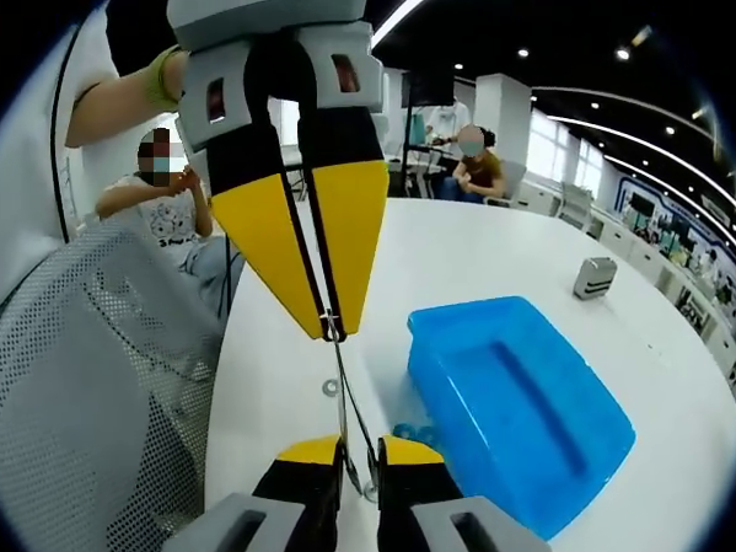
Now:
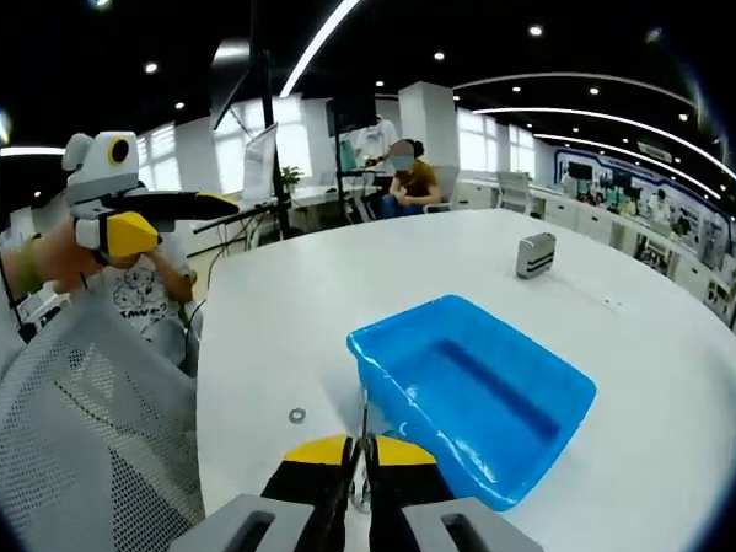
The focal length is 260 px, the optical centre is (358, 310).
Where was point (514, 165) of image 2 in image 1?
[579, 180]
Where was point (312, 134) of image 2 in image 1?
hidden
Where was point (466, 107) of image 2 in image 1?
[542, 110]
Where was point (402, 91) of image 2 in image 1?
[480, 79]
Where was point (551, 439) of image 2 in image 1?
[580, 475]
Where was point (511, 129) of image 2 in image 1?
[583, 144]
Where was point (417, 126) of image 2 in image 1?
[490, 116]
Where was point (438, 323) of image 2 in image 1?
[499, 323]
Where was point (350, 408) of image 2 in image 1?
[391, 393]
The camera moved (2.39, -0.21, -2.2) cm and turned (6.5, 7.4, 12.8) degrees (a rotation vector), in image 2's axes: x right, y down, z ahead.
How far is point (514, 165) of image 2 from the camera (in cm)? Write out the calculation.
Match in image 1: (579, 180)
Lens distortion: too large to triangulate
Depth by eye ≈ 475.5 cm
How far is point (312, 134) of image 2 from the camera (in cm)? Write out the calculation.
Match in image 1: hidden, so can't triangulate
Depth by eye ≈ 353.7 cm
